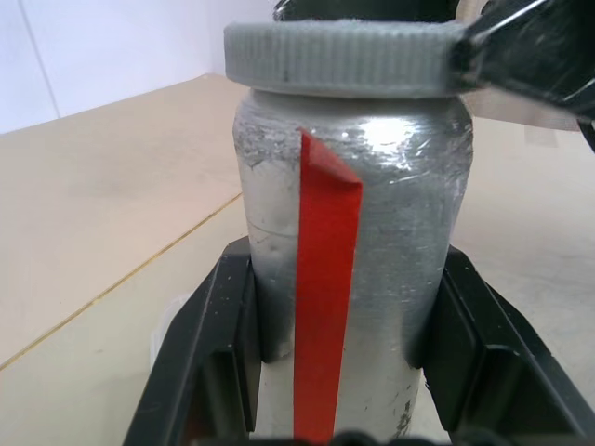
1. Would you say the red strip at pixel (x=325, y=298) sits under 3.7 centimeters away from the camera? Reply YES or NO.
NO
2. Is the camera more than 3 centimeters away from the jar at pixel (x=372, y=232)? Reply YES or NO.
YES
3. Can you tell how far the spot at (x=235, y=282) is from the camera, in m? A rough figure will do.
roughly 0.07 meters
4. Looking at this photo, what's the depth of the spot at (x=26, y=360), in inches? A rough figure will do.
roughly 9 inches
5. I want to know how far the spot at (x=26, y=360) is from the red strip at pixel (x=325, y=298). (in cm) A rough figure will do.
roughly 25 centimeters
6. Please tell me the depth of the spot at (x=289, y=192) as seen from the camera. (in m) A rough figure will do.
roughly 0.06 meters
